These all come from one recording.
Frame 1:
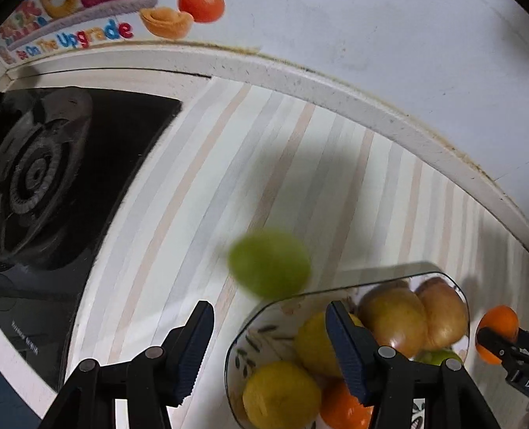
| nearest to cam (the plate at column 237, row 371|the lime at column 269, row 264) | The plate. |
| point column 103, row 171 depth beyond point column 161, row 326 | 4.1 cm. |
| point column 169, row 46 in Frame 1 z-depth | 26.2 cm. |
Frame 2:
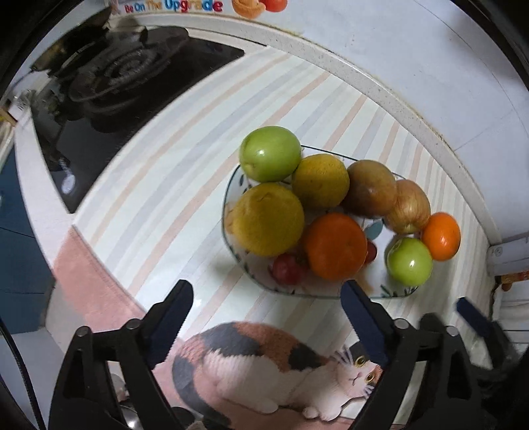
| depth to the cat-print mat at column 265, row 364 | 18.7 cm. |
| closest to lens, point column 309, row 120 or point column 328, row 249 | Point column 328, row 249. |
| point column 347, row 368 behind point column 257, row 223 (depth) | 3.9 cm. |
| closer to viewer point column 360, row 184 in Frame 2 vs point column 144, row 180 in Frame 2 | Point column 360, row 184 in Frame 2. |
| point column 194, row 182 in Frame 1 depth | 24.3 cm. |
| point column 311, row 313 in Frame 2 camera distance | 20.6 cm. |
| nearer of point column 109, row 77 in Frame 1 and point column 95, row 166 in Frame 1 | Point column 95, row 166 in Frame 1. |
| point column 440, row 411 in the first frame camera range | 3.9 cm. |
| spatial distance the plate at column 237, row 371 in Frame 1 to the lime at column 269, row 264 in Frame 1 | 10.3 cm. |
